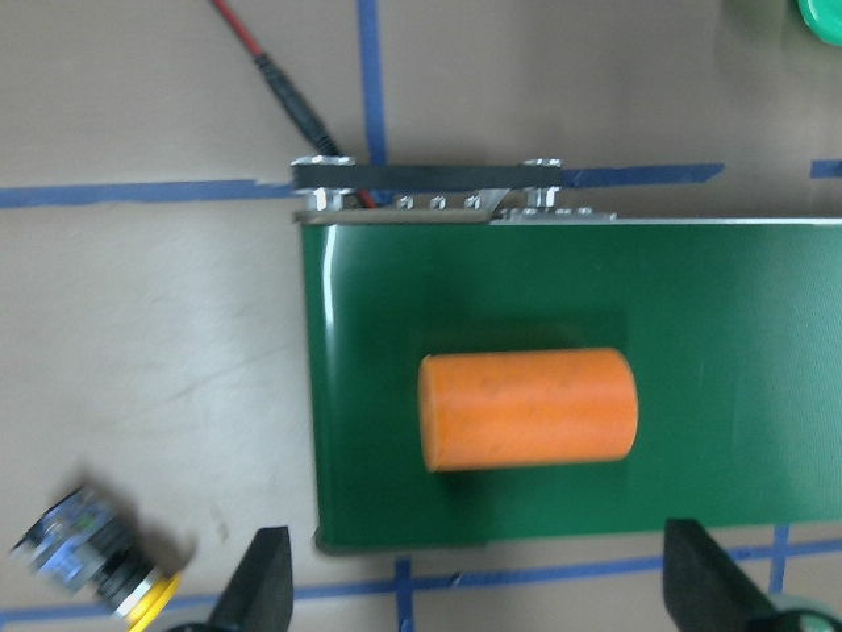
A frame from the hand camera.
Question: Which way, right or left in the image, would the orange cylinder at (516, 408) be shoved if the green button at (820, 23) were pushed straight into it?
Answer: left

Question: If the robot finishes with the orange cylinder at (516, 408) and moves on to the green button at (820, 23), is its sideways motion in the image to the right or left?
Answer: right

